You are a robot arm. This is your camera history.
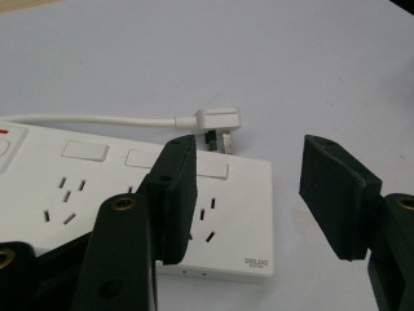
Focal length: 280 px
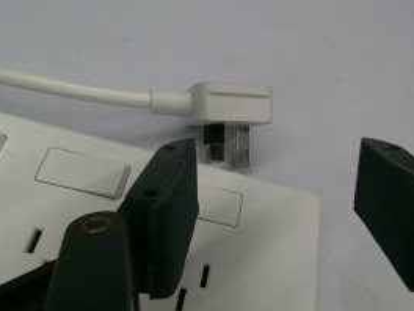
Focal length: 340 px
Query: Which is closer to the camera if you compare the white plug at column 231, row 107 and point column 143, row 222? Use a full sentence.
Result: Comparing the white plug at column 231, row 107 and point column 143, row 222, the smaller distance from the camera belongs to point column 143, row 222.
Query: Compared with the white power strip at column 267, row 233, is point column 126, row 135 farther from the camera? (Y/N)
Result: Y.
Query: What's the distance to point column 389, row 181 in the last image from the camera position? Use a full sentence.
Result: Point column 389, row 181 in the last image appears at a camera distance of 8.3 cm.
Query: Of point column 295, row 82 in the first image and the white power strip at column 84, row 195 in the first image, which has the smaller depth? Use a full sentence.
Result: From the camera's viewpoint, the closer of point column 295, row 82 in the first image and the white power strip at column 84, row 195 in the first image is the white power strip at column 84, row 195 in the first image.
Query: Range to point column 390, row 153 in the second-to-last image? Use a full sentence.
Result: Point column 390, row 153 in the second-to-last image is at a depth of 25.9 cm.
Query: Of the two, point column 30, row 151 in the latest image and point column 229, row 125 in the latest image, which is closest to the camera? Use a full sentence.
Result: Looking at point column 30, row 151 in the latest image and point column 229, row 125 in the latest image, the camera sits closer to point column 30, row 151 in the latest image.
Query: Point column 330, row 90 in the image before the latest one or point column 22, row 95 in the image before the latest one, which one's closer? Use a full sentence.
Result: Of point column 22, row 95 in the image before the latest one and point column 330, row 90 in the image before the latest one, the one in front from the camera's view is point column 22, row 95 in the image before the latest one.
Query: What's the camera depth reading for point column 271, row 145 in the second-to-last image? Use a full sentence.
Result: Point column 271, row 145 in the second-to-last image is at a depth of 25.2 cm.
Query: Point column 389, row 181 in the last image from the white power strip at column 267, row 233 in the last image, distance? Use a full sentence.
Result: The actual distance between point column 389, row 181 in the last image and the white power strip at column 267, row 233 in the last image is close to 5.6 cm.
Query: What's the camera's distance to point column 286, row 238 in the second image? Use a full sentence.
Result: From the lens, point column 286, row 238 in the second image is about 12.9 cm away.
